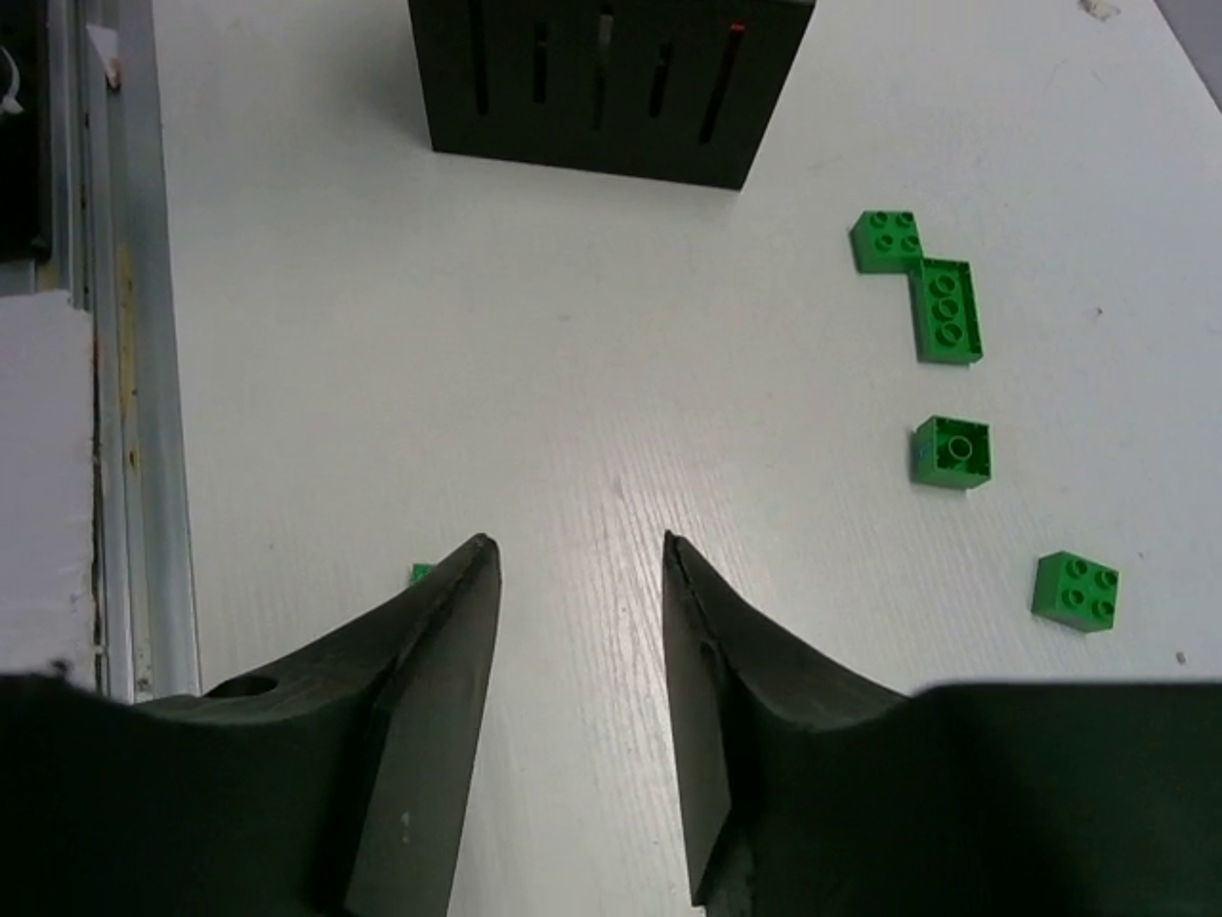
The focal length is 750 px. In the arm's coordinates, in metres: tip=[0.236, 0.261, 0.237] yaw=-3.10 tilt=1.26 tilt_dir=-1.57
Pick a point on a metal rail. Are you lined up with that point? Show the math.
Metal rail: at (115, 344)
Where the gripper would land if it went straight down: (538, 673)
Error right in the image ≈ -0.229 m
Error up in the image ≈ 0.163 m
Image right, in the arm's axes = (cos(yaw), sin(yaw)) = (cos(-3.10), sin(-3.10)) = (-0.999, -0.042)
Image up, in the arm's axes = (-sin(yaw), cos(yaw)) = (0.042, -0.999)
Move = error right × image right + error up × image up = -0.229 × (-0.999, -0.042) + 0.163 × (0.042, -0.999) = (0.236, -0.153) m
Goal = tip + move = (0.236, 0.261) + (0.236, -0.153) = (0.472, 0.108) m
Distance to move = √(0.236² + (-0.153)²) = 0.281 m
Lined up (within 0.02 m)? 0.281 ≥ 0.02, so no
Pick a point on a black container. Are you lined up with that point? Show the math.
Black container: at (608, 86)
Where the gripper would land if it went straight down: (538, 673)
Error right in the image ≈ 0.021 m
Error up in the image ≈ 0.289 m
Image right, in the arm's axes = (cos(yaw), sin(yaw)) = (cos(-3.10), sin(-3.10)) = (-0.999, -0.042)
Image up, in the arm's axes = (-sin(yaw), cos(yaw)) = (0.042, -0.999)
Move = error right × image right + error up × image up = 0.021 × (-0.999, -0.042) + 0.289 × (0.042, -0.999) = (-0.009, -0.290) m
Goal = tip + move = (0.236, 0.261) + (-0.009, -0.290) = (0.227, -0.029) m
Distance to move = √((-0.009)² + (-0.290)²) = 0.290 m
Lined up (within 0.02 m)? 0.290 ≥ 0.02, so no
